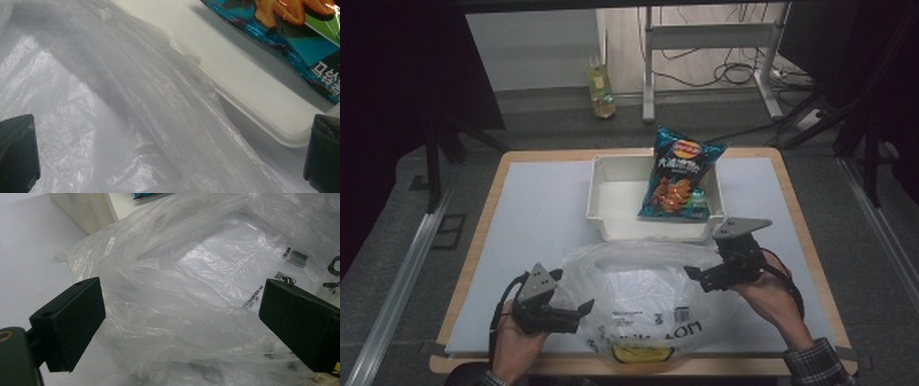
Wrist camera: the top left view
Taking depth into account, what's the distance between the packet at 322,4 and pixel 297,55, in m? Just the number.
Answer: 0.038
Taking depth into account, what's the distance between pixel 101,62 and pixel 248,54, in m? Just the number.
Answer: 0.127
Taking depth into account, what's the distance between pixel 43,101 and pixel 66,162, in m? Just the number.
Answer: 0.056
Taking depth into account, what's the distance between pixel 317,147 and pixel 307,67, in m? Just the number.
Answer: 0.152
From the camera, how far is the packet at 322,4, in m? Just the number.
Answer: 0.205
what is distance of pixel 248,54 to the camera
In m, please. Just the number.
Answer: 0.257
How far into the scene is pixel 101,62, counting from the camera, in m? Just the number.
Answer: 0.229
